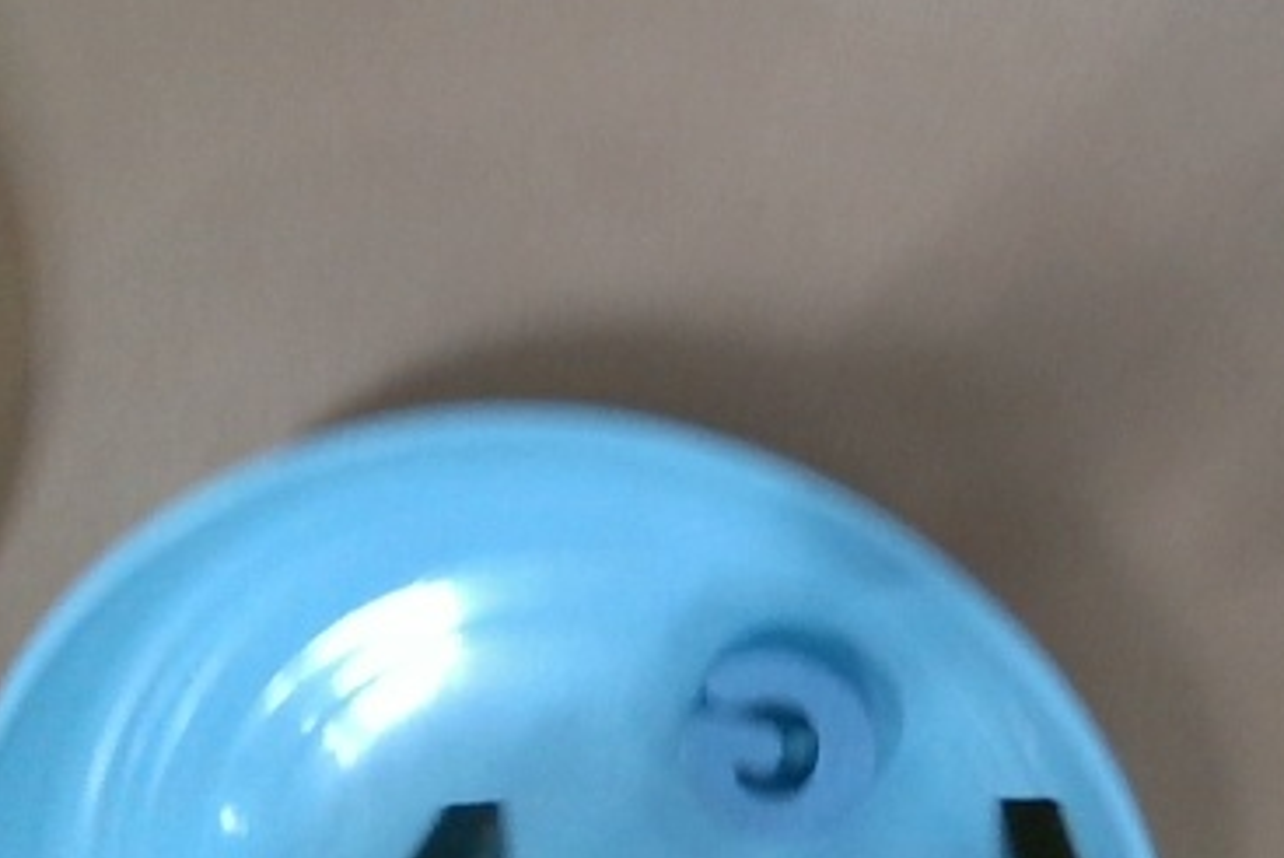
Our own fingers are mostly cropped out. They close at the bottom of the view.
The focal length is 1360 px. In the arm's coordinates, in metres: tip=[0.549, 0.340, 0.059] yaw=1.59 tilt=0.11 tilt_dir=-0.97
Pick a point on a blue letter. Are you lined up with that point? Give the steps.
Blue letter: pixel (764, 744)
Where the gripper would land: (799, 674)
Gap right in the image ~ -0.005 m
Gap up in the image ~ -0.011 m
Image right, in the arm's axes = (cos(yaw), sin(yaw)) = (cos(1.59), sin(1.59)) = (-0.019, 1.000)
Image up, in the arm's axes = (-sin(yaw), cos(yaw)) = (-1.000, -0.019)
Move = gap right * image right + gap up * image up = -0.005 * (-0.019, 1.000) + (-0.011) * (-1.000, -0.019) = (0.011, -0.005) m
Goal = tip + move = (0.549, 0.340) + (0.011, -0.005) = (0.560, 0.335) m
Distance to move = sqrt(0.011**2 + (-0.005)**2) = 0.012 m
Lined up (within 0.02 m)? 0.012 < 0.02, so yes
